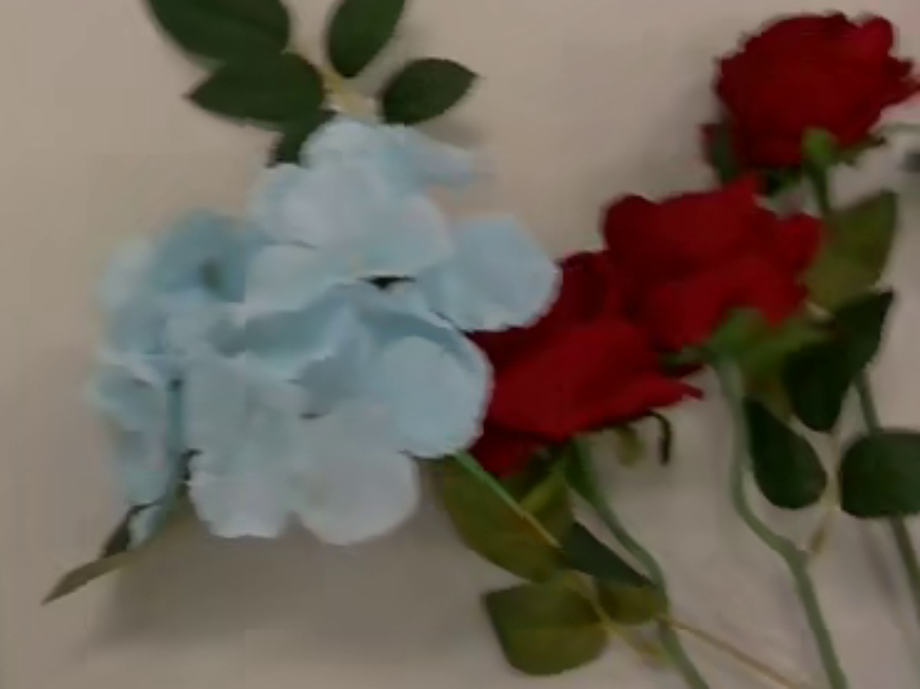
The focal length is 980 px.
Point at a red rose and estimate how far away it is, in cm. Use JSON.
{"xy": [767, 100], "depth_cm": 40.3}
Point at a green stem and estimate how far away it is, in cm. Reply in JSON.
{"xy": [737, 479], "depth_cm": 38.2}
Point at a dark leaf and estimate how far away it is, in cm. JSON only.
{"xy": [370, 11], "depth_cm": 43.2}
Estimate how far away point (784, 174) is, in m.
0.427
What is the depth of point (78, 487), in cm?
35.0
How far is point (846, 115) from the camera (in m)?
0.397
